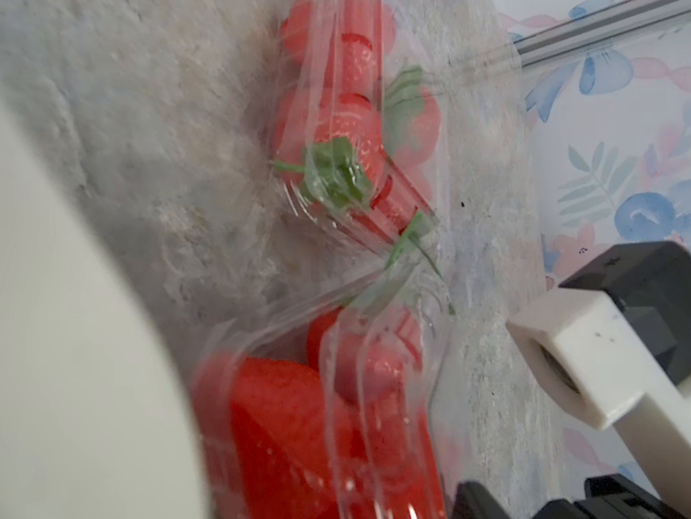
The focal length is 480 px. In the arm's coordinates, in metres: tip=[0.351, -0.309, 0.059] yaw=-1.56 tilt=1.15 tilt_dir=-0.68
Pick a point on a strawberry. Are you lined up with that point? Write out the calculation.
Strawberry: pixel (285, 475)
Where the gripper would land if lowered vertically: (165, 479)
Gap right in the image ≈ 0.009 m
Gap up in the image ≈ 0.002 m
Image right, in the arm's axes = (cos(yaw), sin(yaw)) = (cos(-1.56), sin(-1.56)) = (0.011, -1.000)
Image up, in the arm's axes = (-sin(yaw), cos(yaw)) = (1.000, 0.011)
Move = gap right × image right + gap up × image up = 0.009 × (0.011, -1.000) + 0.002 × (1.000, 0.011) = (0.002, -0.009) m
Goal = tip + move = (0.351, -0.309) + (0.002, -0.009) = (0.353, -0.318) m
Length of the move = √(0.002² + (-0.009)²) = 0.009 m
Lined up (within 0.02 m)? 0.009 < 0.02, so yes
